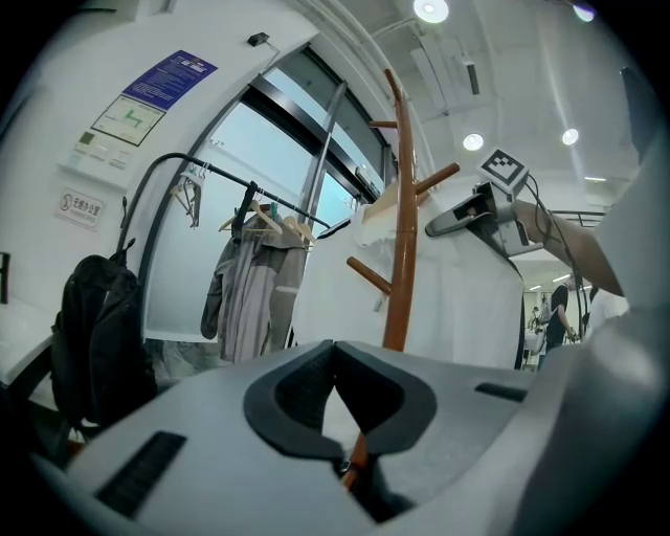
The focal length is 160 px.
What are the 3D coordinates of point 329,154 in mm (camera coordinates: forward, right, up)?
(1517, -45, 1199)

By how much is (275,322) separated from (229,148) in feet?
3.98

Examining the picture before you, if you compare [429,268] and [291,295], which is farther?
[291,295]

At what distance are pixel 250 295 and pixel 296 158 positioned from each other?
4.371ft

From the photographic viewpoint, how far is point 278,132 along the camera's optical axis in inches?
45.55

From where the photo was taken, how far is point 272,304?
1.859 ft

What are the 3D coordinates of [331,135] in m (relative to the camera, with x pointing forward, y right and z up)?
(1.478, -0.023, 1.440)

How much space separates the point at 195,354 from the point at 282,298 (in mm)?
940

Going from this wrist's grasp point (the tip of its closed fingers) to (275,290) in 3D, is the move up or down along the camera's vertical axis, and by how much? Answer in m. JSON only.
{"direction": "down", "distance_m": 0.044}

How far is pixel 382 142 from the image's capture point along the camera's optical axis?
294.2 cm

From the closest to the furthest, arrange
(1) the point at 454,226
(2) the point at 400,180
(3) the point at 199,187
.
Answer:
(1) the point at 454,226, (2) the point at 400,180, (3) the point at 199,187

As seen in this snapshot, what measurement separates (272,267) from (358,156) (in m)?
2.27

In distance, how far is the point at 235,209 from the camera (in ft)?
2.34

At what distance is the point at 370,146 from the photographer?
2.49 m

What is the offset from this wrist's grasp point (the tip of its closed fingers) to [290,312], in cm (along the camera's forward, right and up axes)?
(45.0, -16.6, -12.3)

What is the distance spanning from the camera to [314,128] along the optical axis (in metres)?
1.29

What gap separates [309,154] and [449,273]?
1.72 meters

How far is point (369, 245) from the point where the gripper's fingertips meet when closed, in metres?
0.20

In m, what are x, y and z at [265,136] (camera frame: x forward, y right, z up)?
(1.065, -0.574, 1.087)

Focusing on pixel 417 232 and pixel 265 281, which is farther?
pixel 265 281

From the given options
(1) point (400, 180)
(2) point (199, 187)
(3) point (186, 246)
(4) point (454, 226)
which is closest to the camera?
(4) point (454, 226)

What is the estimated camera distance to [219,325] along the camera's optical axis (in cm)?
67.3

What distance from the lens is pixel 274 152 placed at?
1145 millimetres

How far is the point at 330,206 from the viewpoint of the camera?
1.61 metres

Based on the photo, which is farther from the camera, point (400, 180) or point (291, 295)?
point (291, 295)

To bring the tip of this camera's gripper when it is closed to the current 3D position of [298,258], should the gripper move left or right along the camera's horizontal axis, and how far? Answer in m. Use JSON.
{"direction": "left", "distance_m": 0.143}

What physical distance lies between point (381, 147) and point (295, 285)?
12.337ft
